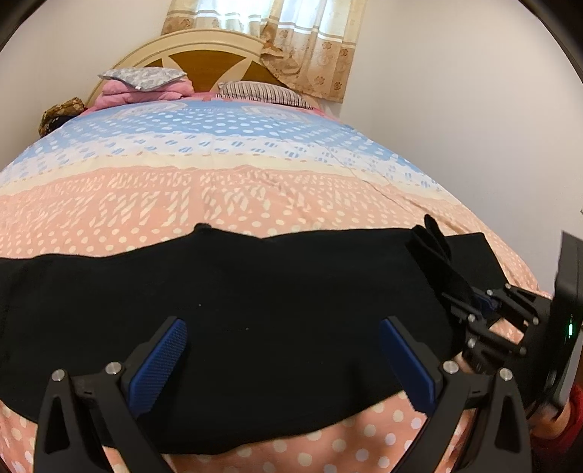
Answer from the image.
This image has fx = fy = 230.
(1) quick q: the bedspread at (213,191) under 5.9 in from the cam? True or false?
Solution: False.
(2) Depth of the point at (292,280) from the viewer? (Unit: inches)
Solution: 6.5 in.
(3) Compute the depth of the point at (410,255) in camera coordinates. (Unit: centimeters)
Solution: 22.0 cm.
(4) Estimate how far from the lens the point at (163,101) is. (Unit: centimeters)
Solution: 91.3 cm.
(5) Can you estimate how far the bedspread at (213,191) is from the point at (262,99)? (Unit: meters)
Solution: 1.274 m.
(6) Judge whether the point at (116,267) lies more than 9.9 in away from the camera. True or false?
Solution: False.
